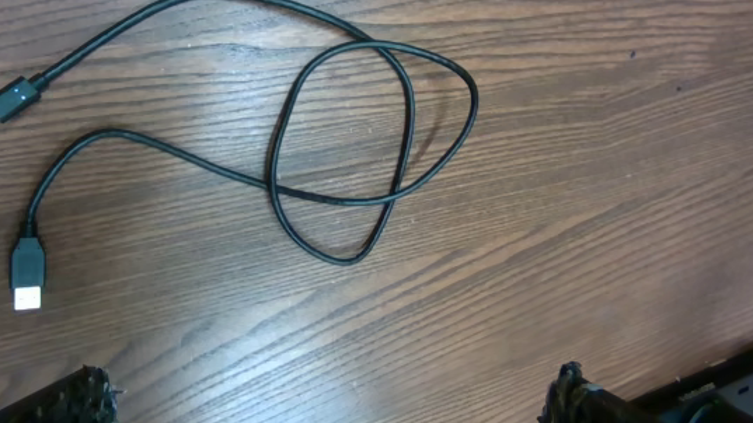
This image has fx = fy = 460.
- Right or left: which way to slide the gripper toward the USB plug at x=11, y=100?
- I'd say left.
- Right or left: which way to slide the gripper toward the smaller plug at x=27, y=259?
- I'd say left.
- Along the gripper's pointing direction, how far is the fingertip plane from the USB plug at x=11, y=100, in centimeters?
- The USB plug at x=11, y=100: 15.0 centimeters.
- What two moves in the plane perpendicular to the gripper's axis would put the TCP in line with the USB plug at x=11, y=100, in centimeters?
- You'd move 15.3 centimeters to the left and 3.5 centimeters up.
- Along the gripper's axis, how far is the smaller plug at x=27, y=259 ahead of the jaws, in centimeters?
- Something like 13.6 centimeters.
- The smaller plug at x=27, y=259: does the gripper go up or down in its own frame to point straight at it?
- Move the gripper down.
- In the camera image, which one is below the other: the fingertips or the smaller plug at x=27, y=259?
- In the camera image, the fingertips are below the smaller plug at x=27, y=259.
